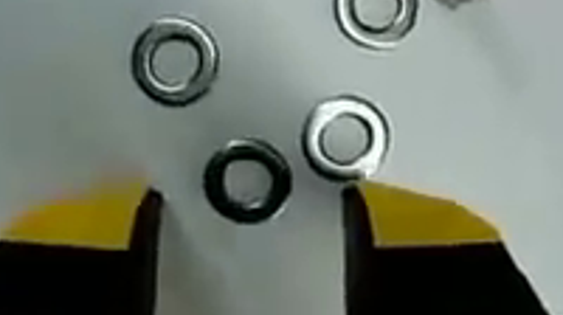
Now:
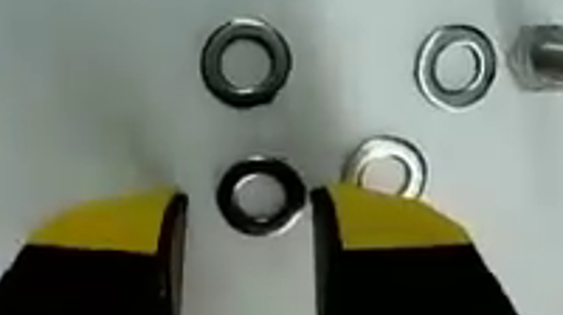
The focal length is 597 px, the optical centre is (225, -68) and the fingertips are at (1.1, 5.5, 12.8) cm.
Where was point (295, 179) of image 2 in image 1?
[277, 161]
